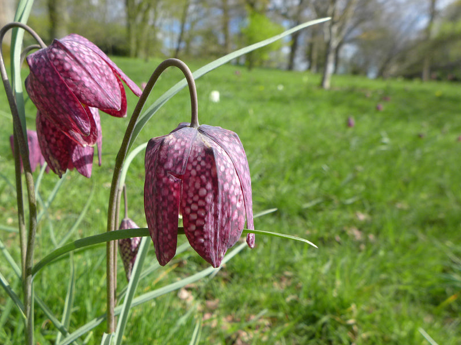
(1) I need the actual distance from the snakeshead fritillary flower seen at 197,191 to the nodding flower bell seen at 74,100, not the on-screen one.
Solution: 4.7 cm.
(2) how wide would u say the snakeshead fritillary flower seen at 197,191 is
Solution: 3.0 cm.
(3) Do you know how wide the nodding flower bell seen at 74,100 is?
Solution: 3.4 cm.
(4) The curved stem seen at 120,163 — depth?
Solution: 13.1 cm.
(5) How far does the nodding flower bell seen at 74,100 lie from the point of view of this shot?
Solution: 13.0 cm.
